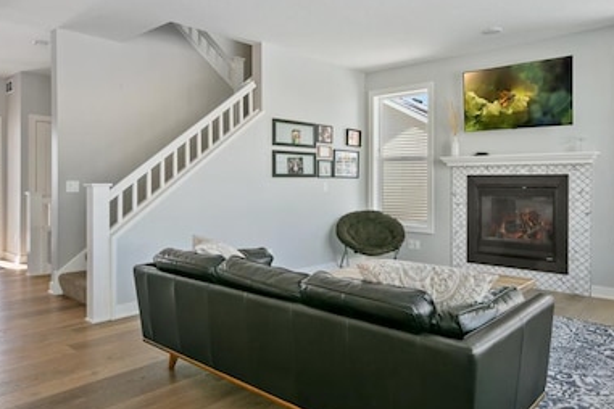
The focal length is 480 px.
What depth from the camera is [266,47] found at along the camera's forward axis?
542cm

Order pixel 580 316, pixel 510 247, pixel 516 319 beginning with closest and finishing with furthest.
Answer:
pixel 516 319 < pixel 580 316 < pixel 510 247

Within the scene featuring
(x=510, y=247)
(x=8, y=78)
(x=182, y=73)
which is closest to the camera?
(x=510, y=247)

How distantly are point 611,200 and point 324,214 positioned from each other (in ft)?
10.7

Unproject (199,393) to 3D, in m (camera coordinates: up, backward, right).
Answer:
(-1.04, -2.82, -0.58)

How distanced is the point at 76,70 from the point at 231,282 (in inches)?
152

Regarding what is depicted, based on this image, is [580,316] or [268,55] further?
[268,55]

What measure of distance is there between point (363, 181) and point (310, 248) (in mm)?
1353

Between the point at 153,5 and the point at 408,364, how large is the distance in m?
3.80

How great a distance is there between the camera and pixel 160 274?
9.86 feet

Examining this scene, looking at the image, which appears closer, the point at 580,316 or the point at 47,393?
the point at 47,393

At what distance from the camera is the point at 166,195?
4711 mm

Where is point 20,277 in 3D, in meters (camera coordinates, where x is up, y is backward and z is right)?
(-0.85, -6.19, -3.39)

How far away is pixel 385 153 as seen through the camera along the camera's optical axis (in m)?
6.62

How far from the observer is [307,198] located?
19.7 feet

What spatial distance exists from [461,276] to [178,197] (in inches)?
131

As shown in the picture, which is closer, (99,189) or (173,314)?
(173,314)

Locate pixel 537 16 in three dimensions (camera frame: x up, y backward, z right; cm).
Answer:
(174, -418, 214)

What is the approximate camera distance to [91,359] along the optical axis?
338 centimetres

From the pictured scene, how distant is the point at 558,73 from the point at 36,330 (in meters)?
5.35

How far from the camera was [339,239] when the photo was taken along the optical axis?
6.14 metres

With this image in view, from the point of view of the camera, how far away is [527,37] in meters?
4.83

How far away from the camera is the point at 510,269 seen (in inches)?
207
